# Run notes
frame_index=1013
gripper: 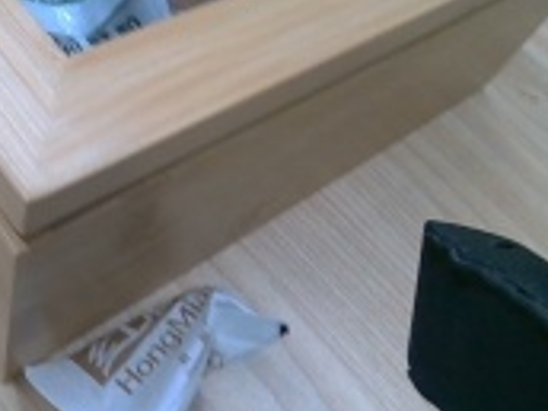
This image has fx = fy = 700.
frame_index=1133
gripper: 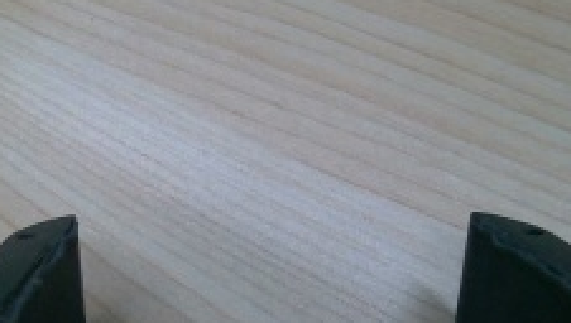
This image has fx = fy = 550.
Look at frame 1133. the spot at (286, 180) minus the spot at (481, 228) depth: 4 cm
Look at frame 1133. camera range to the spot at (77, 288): 8 cm
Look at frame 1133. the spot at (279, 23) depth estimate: 15 cm
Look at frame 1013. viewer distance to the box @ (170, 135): 12 cm
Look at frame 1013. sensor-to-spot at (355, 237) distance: 24 cm
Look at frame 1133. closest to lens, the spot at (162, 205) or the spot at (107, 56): the spot at (162, 205)
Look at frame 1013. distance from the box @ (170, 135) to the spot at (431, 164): 17 cm
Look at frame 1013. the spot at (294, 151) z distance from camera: 19 cm
